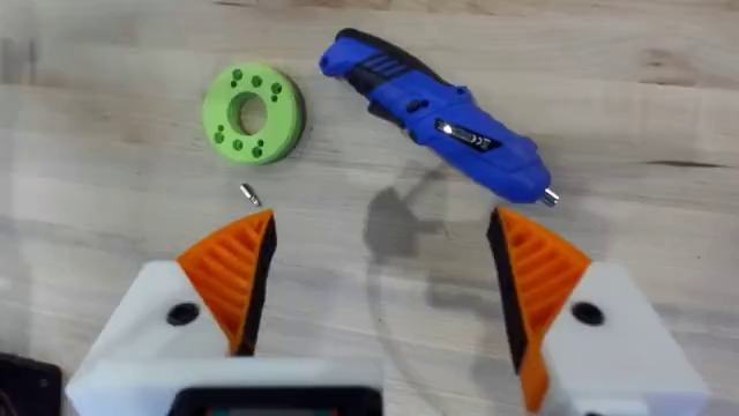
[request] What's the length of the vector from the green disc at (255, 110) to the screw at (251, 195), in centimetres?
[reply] approximately 7.8 centimetres
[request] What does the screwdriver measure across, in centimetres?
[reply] approximately 5.4 centimetres
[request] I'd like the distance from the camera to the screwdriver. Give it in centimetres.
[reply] approximately 31.2 centimetres
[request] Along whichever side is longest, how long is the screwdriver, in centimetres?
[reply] approximately 19.7 centimetres
